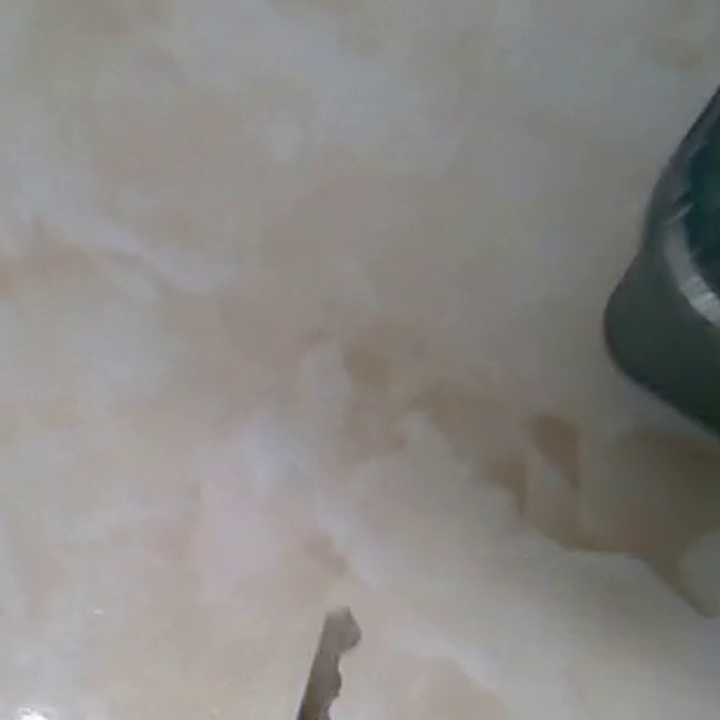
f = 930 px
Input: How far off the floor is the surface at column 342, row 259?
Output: Approximately 0 cm.
